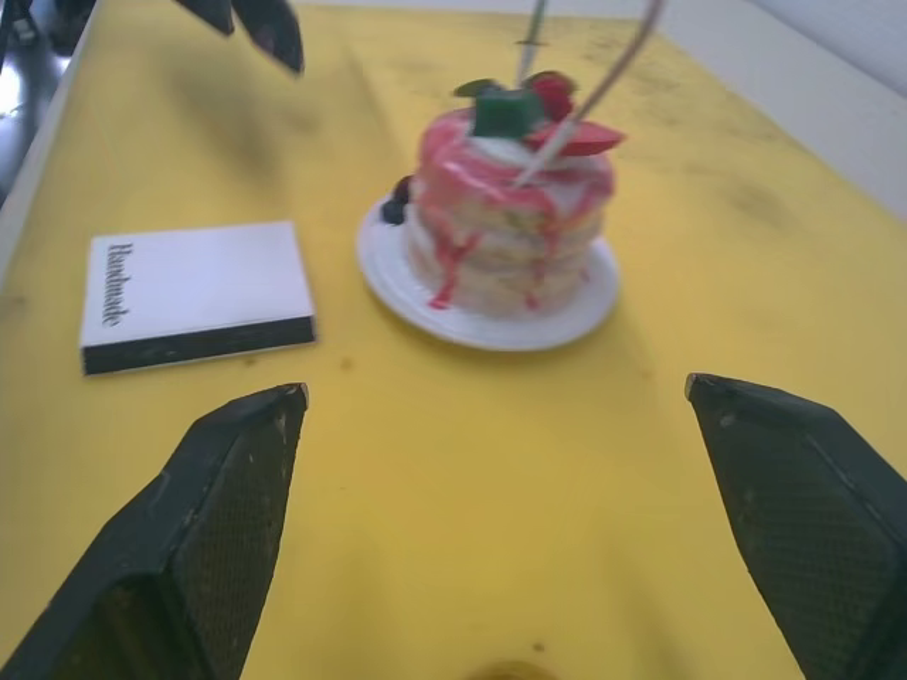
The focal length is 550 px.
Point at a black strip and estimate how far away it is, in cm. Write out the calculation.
Pixel: (143, 353)
Endpoints: (82, 361), (314, 329)
Size in pixels = √((314 - 82)² + (361 - 329)²) = 234 px
Real size ≈ 8.4 cm
Depth = focal length × real size / size in pixels = 550 × 8.4 / 234 = 19.7 cm
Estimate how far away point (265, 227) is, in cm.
25.4
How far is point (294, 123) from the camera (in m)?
0.325
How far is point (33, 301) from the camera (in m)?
0.218
